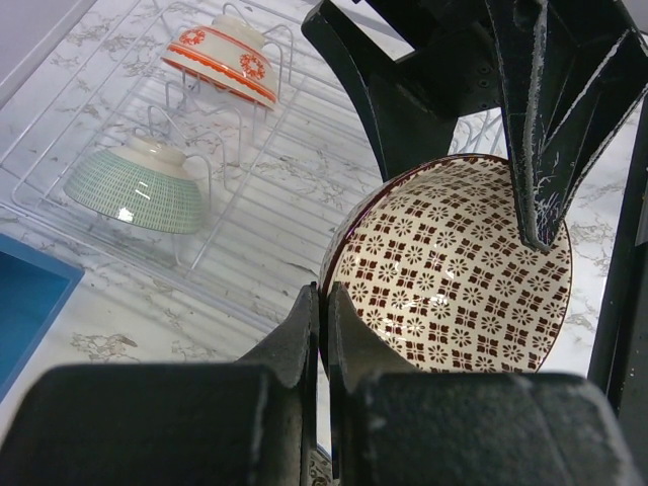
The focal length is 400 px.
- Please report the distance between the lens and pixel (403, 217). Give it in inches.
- 6.9 in
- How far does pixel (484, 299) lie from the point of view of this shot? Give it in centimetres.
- 18.7 cm
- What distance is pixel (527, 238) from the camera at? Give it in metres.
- 0.152 m
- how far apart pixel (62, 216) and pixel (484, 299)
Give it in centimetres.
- 42.3 cm
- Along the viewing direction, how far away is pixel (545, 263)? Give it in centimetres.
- 17.9 cm
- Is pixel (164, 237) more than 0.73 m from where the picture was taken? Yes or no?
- No
